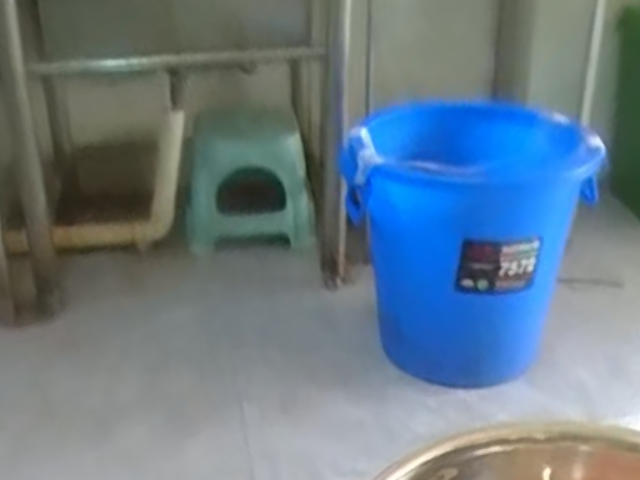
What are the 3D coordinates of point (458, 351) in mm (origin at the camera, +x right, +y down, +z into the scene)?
(237, 192, 1520)

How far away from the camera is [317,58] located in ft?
5.155

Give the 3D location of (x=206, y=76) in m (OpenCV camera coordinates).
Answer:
(-0.245, -0.354, 1.894)

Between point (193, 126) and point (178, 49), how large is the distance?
0.942 ft

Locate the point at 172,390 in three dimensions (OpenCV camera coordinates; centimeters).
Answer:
(-24.9, 25.4, 147.8)

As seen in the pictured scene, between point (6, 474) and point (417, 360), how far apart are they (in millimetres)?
717

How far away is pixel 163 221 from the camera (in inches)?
84.74

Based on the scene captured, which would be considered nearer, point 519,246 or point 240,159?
point 519,246

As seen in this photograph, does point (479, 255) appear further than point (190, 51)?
No

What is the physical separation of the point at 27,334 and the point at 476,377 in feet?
2.974

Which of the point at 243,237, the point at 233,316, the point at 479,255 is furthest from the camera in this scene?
the point at 243,237

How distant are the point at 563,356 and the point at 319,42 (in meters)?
0.738

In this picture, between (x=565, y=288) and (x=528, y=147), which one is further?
(x=565, y=288)

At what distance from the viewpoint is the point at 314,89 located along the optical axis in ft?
5.457

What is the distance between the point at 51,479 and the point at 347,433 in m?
0.488

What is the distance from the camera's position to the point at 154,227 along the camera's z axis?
2.204m

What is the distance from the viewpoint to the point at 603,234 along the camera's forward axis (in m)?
2.037

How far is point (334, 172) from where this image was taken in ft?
5.943

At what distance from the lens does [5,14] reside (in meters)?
1.419

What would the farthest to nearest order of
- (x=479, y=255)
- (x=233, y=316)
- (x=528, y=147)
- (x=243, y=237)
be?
(x=243, y=237) → (x=233, y=316) → (x=528, y=147) → (x=479, y=255)

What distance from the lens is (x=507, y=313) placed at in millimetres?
1461

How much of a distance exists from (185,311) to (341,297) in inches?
12.40

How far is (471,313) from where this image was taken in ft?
4.763
